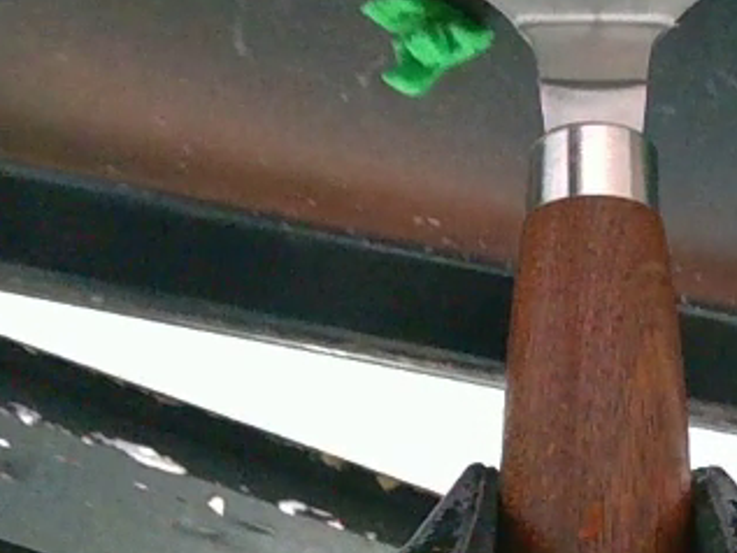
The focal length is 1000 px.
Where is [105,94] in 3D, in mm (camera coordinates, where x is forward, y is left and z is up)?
(217, 49, 35)

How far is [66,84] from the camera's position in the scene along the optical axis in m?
0.22

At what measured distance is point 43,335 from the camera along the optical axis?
0.24m

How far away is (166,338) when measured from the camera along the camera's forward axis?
0.780ft

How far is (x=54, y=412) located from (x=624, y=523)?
0.17 m

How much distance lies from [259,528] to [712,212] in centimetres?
13.2

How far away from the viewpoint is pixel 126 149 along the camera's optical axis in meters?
0.22

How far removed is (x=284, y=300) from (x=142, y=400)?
6.4 centimetres

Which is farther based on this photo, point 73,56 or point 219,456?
point 219,456

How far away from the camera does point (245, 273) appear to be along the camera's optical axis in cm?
20.7

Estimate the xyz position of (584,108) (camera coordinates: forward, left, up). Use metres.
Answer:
(0.139, -0.030, 0.024)

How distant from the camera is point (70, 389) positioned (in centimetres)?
25.1

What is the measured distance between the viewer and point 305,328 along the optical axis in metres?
0.20

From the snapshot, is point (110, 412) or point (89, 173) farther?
point (110, 412)

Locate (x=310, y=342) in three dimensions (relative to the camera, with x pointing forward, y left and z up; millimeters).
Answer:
(197, 10, -13)

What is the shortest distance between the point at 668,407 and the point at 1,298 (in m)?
0.17

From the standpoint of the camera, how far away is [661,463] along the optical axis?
11.7cm

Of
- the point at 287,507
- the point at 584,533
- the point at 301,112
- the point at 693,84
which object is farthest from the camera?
the point at 287,507

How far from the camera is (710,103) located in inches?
7.38

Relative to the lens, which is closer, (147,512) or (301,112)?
(301,112)

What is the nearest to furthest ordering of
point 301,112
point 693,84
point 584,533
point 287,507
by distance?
1. point 584,533
2. point 693,84
3. point 301,112
4. point 287,507

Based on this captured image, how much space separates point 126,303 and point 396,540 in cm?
8.7

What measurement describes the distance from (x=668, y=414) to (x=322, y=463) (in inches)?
5.40
